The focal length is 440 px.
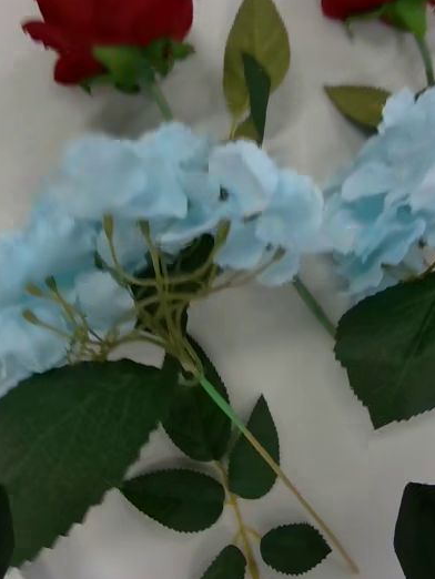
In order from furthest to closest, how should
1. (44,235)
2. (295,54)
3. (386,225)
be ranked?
(295,54) → (386,225) → (44,235)

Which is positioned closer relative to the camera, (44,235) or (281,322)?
(44,235)

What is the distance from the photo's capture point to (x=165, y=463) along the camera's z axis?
0.827ft

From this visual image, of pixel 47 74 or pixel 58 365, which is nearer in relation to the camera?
pixel 58 365

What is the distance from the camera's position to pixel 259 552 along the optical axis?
256mm

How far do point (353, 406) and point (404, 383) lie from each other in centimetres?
6.6

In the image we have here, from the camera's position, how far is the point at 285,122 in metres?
0.284

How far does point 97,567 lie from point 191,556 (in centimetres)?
5.3

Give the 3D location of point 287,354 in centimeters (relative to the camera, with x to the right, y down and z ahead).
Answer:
(4.3, 4.0, 27.1)

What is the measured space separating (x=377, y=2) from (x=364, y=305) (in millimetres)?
194

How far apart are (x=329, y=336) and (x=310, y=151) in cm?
12.1

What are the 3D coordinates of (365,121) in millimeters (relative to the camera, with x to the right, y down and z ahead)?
(97, -110, 284)

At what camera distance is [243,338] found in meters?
0.267

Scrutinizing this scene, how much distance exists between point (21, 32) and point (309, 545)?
356 mm

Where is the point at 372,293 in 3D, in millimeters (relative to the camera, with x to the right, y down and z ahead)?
(89, 2, 251)

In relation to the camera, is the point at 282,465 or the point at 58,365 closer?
the point at 58,365

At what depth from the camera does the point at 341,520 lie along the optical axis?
268 millimetres

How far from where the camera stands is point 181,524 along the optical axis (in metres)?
0.243

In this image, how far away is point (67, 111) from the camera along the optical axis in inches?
10.26

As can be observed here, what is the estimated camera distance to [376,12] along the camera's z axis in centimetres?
27.8

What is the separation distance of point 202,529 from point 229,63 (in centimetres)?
27.7

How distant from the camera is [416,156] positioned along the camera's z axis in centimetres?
23.0

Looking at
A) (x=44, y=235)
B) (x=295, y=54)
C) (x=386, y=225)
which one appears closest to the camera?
(x=44, y=235)
